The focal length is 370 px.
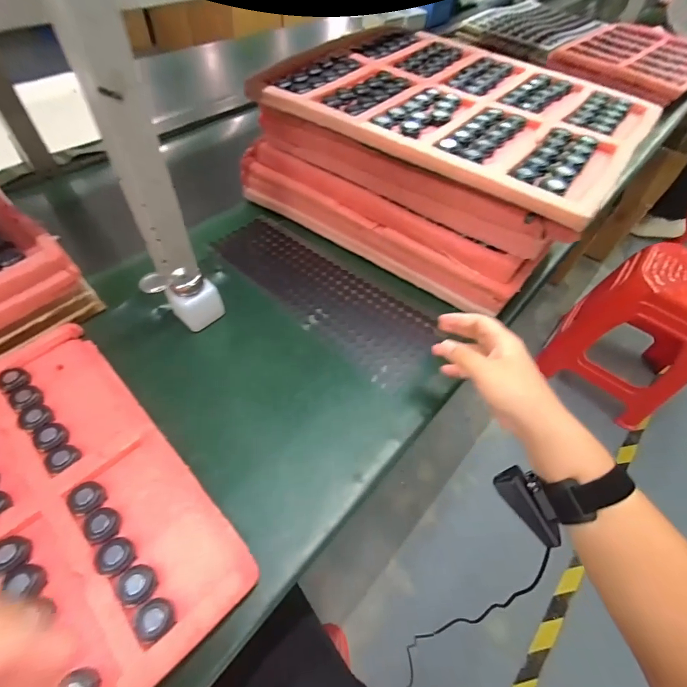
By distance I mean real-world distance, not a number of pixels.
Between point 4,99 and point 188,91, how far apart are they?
2.152 meters

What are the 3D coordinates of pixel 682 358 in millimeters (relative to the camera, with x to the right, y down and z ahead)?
(1002, 44, 1105)

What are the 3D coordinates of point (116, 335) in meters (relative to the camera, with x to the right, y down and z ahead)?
(-0.299, -0.011, 0.492)

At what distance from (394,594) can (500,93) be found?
111.8cm

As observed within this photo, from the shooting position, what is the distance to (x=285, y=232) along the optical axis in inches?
25.15

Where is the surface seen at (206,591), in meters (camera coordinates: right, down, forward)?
(-0.118, 0.213, 0.322)

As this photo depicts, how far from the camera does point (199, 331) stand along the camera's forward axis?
19.84 inches

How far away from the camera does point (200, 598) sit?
318 millimetres

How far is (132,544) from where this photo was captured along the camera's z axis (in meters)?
0.339

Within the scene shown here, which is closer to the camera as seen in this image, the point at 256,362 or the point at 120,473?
the point at 120,473

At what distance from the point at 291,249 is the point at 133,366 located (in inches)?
11.54

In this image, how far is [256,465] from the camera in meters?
0.418

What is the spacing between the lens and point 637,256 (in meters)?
1.172

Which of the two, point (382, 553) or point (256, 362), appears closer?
point (256, 362)

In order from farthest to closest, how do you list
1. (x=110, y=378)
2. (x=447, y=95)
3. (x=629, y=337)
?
(x=629, y=337), (x=447, y=95), (x=110, y=378)

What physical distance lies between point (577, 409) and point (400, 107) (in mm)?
1342

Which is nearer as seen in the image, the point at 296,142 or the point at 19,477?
the point at 19,477

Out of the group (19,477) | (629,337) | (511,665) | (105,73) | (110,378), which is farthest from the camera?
(629,337)

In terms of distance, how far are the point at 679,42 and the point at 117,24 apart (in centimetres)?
176.6

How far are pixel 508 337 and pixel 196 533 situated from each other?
0.347m

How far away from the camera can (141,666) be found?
287 mm

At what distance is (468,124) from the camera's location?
482 millimetres

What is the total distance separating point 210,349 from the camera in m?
0.489
